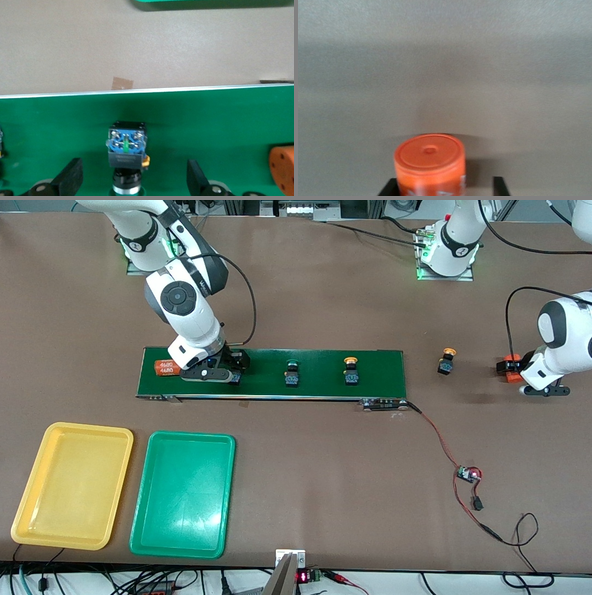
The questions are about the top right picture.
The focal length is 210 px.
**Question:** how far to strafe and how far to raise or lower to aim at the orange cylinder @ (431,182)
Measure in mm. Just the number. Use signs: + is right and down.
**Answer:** [-6, -25]

